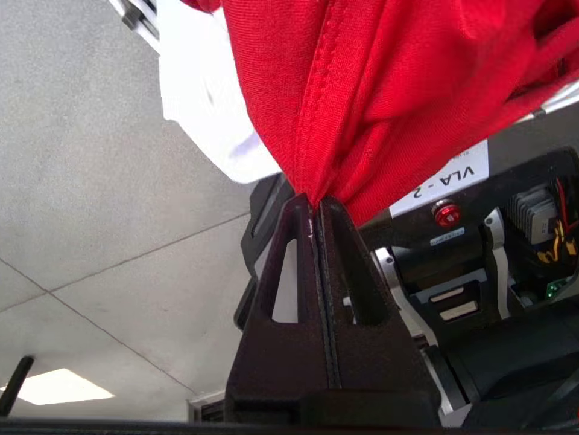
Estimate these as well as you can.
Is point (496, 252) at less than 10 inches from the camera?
no
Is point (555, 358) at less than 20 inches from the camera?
yes
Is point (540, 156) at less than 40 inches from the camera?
yes
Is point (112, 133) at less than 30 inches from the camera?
yes
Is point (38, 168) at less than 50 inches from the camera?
yes
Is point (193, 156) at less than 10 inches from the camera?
no
